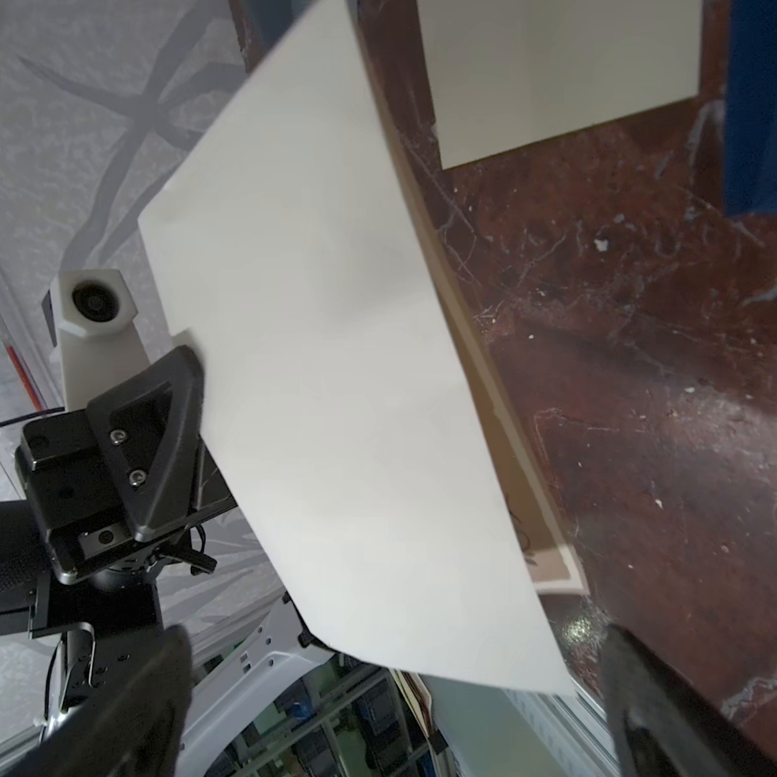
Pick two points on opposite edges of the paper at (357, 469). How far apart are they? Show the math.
True size ≈ 18.4 cm
Edge pixels: (237, 94), (423, 672)
Size in pixels = √((423 - 237)² + (672 - 94)²) = 607 px
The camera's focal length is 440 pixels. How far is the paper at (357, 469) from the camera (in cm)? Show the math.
Distance from the camera = focal length · true size / size in pixels = 440 · 18.4 / 607 = 13.3 cm
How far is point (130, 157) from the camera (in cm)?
53.1
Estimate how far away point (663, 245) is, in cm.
16.5
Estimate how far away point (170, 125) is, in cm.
53.9
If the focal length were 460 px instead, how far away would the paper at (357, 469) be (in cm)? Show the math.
Distance from the camera = focal length · true size / size in pixels = 460 · 18.4 / 607 = 13.9 cm
